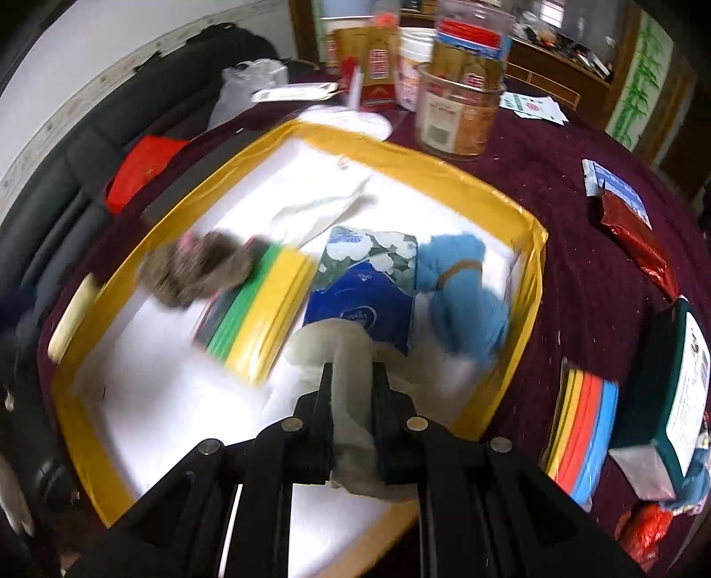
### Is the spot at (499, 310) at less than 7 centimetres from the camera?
Nope.

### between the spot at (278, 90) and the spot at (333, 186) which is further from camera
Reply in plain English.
the spot at (278, 90)

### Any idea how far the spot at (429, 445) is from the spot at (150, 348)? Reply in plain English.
Just about 19.2 centimetres.

